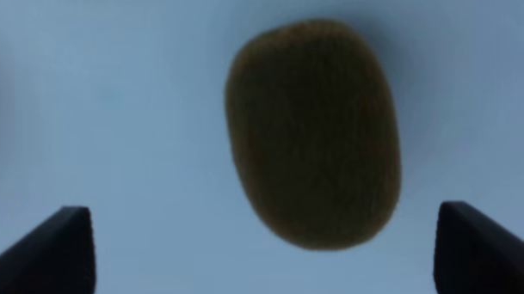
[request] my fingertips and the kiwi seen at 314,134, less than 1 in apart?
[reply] no
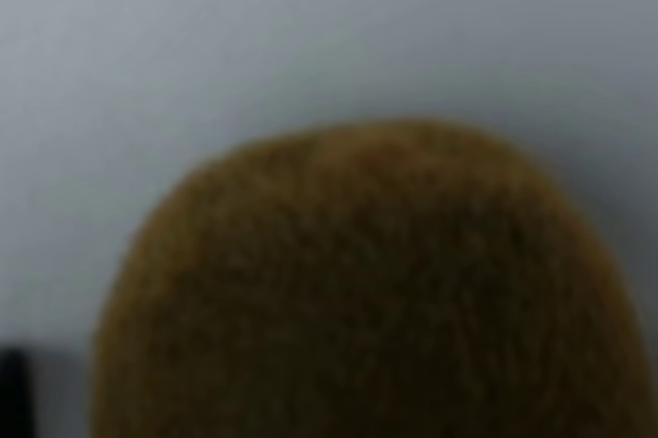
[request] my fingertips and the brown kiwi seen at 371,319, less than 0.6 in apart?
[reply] no
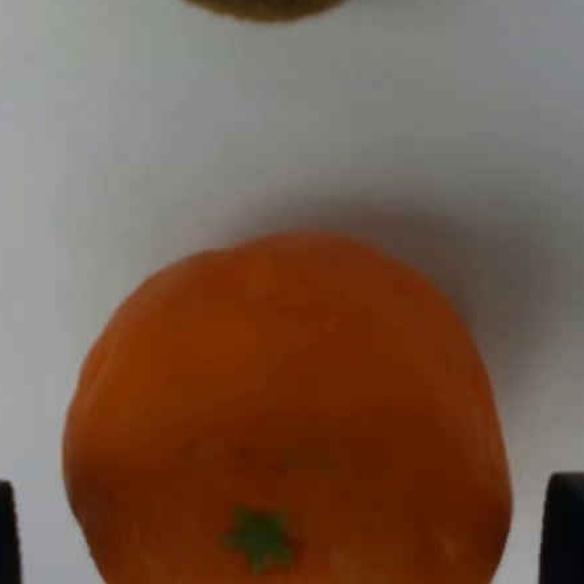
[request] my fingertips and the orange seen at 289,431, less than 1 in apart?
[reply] yes
